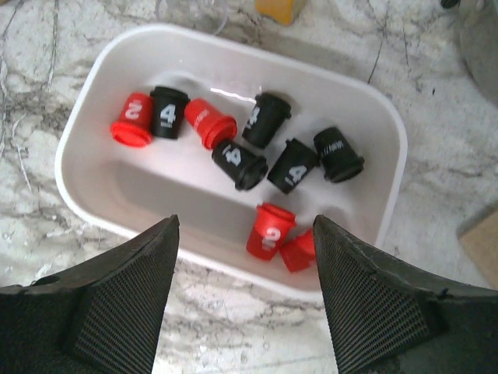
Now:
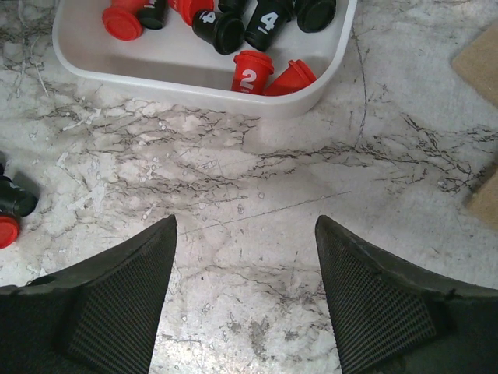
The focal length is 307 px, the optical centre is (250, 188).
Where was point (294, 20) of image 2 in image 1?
[318, 163]
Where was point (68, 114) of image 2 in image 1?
[54, 218]
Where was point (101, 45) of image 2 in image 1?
[104, 152]
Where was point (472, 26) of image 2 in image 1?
[479, 202]
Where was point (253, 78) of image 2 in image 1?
[276, 237]
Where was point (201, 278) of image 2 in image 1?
out of view
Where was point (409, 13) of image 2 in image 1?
[426, 176]
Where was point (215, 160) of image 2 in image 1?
[222, 301]
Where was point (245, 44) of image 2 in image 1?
[267, 181]
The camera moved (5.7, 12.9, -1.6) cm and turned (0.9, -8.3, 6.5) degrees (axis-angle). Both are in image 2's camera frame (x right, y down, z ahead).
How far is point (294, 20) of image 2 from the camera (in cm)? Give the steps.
Same point in image 1: (318, 163)
Lens distortion: small
Without the rotation = (318, 163) rotated by (-0.9, 8.3, -6.5) degrees = (363, 156)
Disparity in y = 156 - 20 = 136 px
Pixels from centre = 156 - 188 = -32 px
Depth = (focal length * move down - pixels from centre * move ahead) / disparity = (307 * 12.9 - (-32) * (-1.6)) / 136 = (3960.3 - 51.2) / 136 = 3909.1 / 136 = 28.7 cm
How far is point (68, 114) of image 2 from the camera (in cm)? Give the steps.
Same point in image 1: (54, 218)
Lens distortion: small
Without the rotation = (54, 218) rotated by (-0.9, 8.3, -6.5) degrees = (116, 238)
Disparity in y = 238 - 114 = 124 px
Pixels from centre = 238 - 188 = 50 px
Depth = (focal length * move down - pixels from centre * move ahead) / disparity = (307 * 12.9 - 50 * (-1.6)) / 124 = (3960.3 - (-80)) / 124 = 4040.3 / 124 = 32.6 cm
